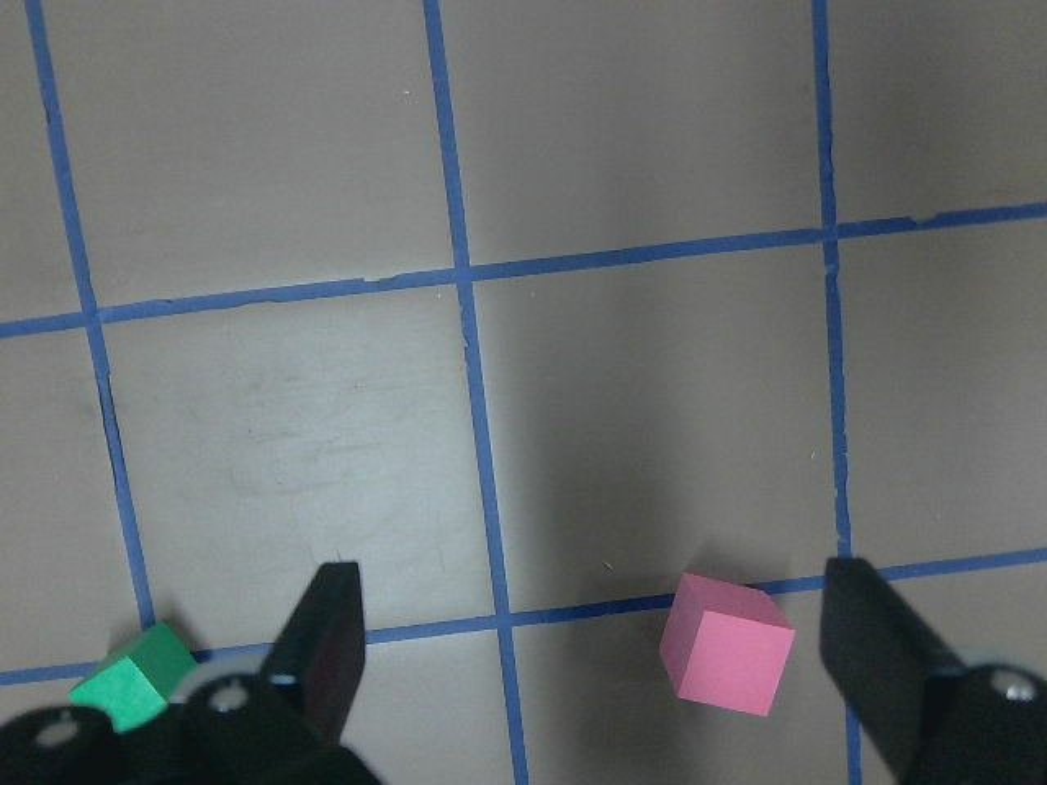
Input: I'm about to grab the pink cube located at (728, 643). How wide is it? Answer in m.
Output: around 0.082m
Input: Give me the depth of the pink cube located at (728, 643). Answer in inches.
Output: around 18.6in
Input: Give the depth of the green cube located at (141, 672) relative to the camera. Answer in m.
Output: around 0.474m
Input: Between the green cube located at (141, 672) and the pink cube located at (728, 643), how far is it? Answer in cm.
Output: around 36.5cm
